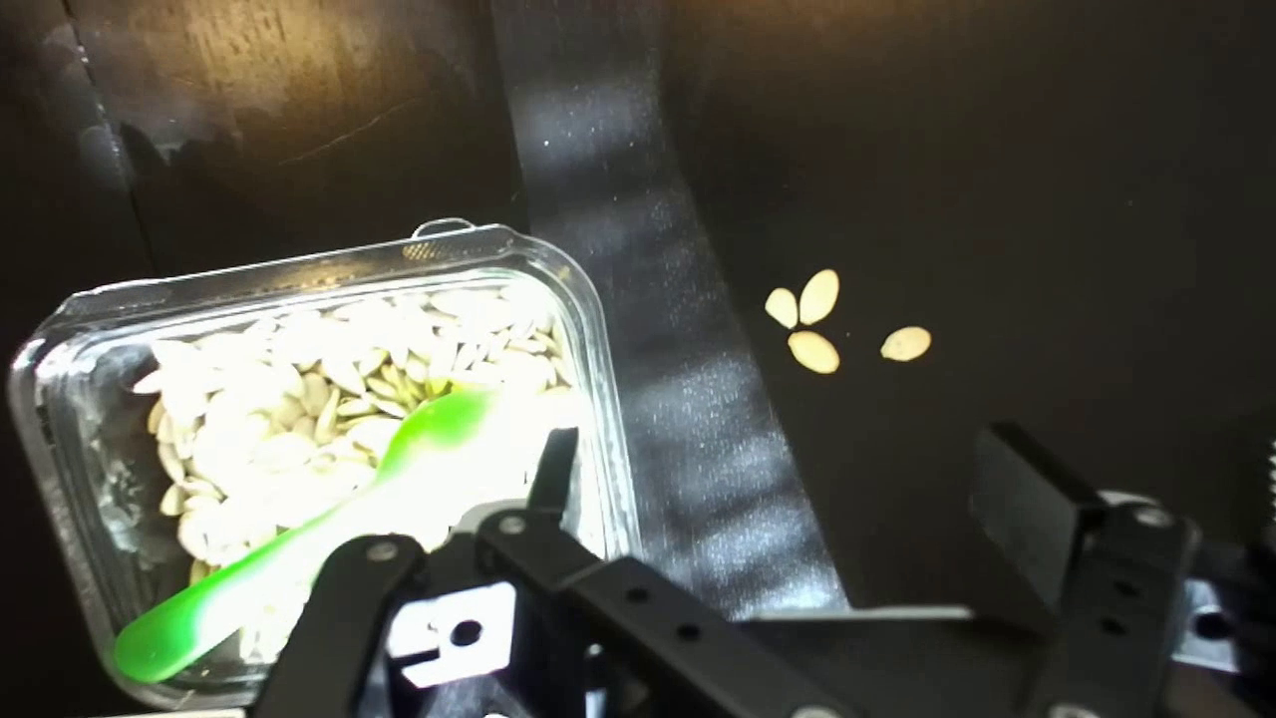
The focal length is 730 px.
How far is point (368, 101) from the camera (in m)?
0.27
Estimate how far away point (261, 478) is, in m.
0.26
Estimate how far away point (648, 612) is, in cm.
8.7
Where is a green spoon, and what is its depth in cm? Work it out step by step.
Pixel: (459, 427)
Opposite edges: (116, 665), (509, 395)
Apparent size = √((509 − 116)² + (665 − 395)²) = 477 px
True size ≈ 15.6 cm
Depth = focal length × true size / apparent size = 730 × 15.6 / 477 = 23.9 cm
